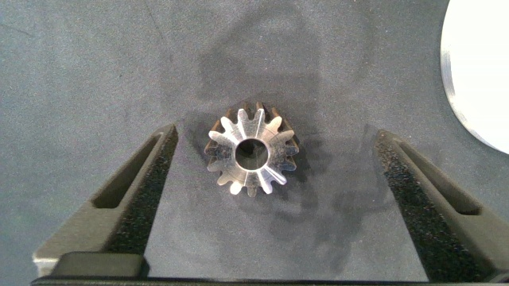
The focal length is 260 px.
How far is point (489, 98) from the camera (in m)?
0.130
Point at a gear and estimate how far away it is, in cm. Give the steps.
Location: (251, 148)
Edges: (221, 171), (288, 125)
Size in pixels = √((288 - 221)² + (171 - 125)²) = 81 px
Actual size ≈ 3.8 cm
Depth = focal length · actual size / size in pixels = 260 · 3.8 / 81 = 12.2 cm
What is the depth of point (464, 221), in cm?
7.4
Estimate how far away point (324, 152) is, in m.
0.145
